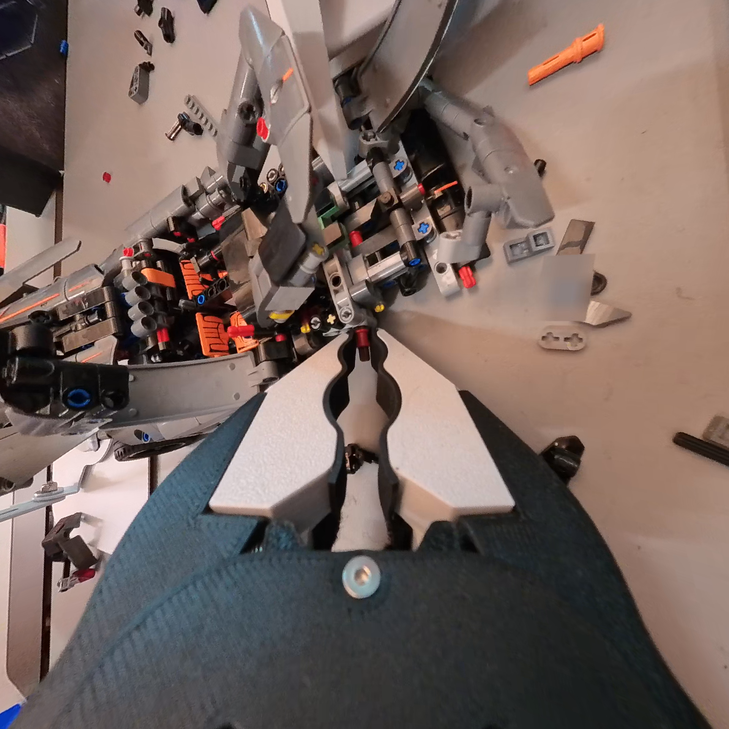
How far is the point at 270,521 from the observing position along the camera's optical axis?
0.202ft

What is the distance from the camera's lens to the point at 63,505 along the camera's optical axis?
294 mm

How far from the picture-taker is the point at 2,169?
0.31 metres

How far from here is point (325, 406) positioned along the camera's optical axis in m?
0.09

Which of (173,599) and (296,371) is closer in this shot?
(173,599)

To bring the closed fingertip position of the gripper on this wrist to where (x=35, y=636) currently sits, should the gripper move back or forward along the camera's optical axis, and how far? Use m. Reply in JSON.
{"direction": "forward", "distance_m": 0.167}

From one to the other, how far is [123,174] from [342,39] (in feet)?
0.89

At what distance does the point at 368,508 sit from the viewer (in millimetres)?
152

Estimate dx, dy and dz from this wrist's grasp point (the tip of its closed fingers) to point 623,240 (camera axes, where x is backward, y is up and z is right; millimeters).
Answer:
(42, 29, 93)

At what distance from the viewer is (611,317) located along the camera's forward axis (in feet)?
0.35

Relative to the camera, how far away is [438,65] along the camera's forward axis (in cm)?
14.4

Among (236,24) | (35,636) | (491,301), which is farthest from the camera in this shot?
(35,636)

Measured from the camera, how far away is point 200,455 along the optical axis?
74 mm

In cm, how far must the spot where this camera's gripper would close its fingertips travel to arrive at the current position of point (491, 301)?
5.9

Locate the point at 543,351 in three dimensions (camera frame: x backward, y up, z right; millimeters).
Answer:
(-120, 5, 70)

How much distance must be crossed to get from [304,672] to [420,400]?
6.4 centimetres

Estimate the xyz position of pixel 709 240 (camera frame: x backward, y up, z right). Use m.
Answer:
(-0.100, 0.040, 0.112)

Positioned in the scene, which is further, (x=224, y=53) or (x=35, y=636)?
(x=35, y=636)

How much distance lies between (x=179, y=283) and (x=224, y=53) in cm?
18.3

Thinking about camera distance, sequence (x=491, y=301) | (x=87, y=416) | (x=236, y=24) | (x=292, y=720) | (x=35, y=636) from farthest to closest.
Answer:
1. (x=35, y=636)
2. (x=236, y=24)
3. (x=491, y=301)
4. (x=87, y=416)
5. (x=292, y=720)

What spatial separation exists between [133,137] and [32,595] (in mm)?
475

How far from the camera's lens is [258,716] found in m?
0.04

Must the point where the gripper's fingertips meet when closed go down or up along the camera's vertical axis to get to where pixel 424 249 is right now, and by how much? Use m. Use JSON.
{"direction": "up", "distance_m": 0.035}

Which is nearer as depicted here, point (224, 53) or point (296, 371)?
point (296, 371)

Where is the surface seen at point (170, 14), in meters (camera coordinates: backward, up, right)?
(-0.242, 0.277, -0.153)

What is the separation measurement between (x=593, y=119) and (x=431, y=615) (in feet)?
0.54

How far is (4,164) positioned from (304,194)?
441 millimetres
